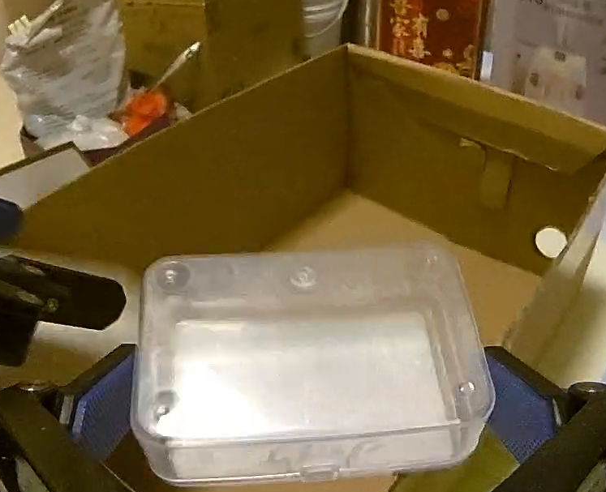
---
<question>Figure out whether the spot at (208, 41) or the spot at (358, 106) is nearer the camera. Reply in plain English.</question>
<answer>It looks like the spot at (358, 106) is nearer.</answer>
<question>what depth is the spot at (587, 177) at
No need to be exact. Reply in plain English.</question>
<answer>Looks like 34 cm.</answer>
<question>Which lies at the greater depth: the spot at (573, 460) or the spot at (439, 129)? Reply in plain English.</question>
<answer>The more distant is the spot at (439, 129).</answer>
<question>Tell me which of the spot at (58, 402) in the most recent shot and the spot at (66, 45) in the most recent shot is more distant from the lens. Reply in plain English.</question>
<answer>Looks like the spot at (66, 45) in the most recent shot.</answer>
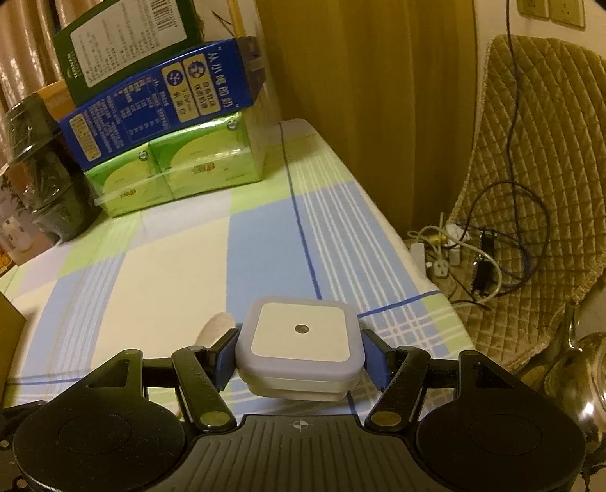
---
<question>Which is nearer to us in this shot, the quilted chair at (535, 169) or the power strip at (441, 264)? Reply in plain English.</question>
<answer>The quilted chair is closer.</answer>
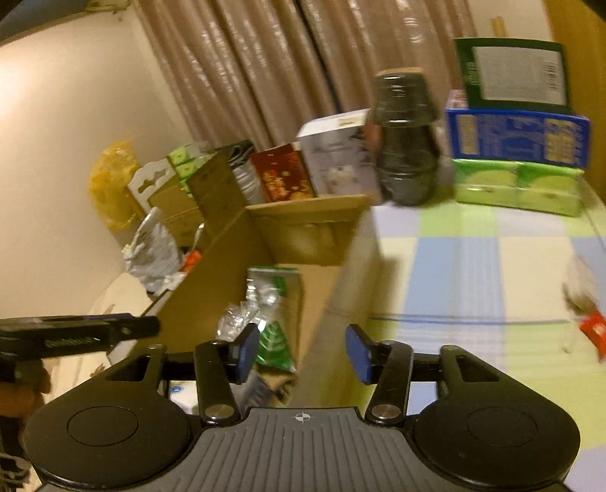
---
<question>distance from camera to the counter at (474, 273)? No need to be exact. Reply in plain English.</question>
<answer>Close to 36 cm.</answer>
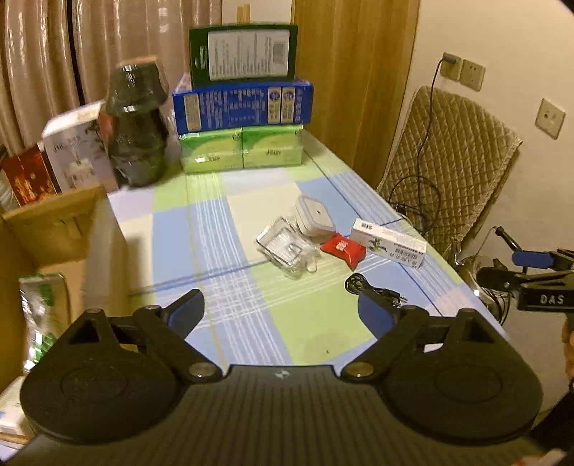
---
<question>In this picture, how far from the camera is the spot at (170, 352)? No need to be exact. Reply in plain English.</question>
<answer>Roughly 7 cm from the viewpoint.</answer>
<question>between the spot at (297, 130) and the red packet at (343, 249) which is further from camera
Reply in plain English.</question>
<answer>The spot at (297, 130) is the farther one.</answer>
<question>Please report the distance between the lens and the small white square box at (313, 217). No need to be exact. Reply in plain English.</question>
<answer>It's 40 cm away.</answer>
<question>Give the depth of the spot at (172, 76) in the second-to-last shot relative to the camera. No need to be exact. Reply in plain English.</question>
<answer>That's 145 cm.</answer>
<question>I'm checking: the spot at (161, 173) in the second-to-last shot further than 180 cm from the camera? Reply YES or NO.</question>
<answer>NO</answer>
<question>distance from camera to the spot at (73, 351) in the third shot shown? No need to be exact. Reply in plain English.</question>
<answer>That's 13 cm.</answer>
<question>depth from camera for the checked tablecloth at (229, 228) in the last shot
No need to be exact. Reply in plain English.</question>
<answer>It's about 44 cm away.</answer>
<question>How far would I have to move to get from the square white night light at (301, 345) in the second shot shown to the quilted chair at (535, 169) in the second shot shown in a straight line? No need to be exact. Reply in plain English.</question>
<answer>Roughly 57 cm in a straight line.</answer>
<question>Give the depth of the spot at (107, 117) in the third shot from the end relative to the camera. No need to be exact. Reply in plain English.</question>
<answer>Somewhere near 29 cm.</answer>
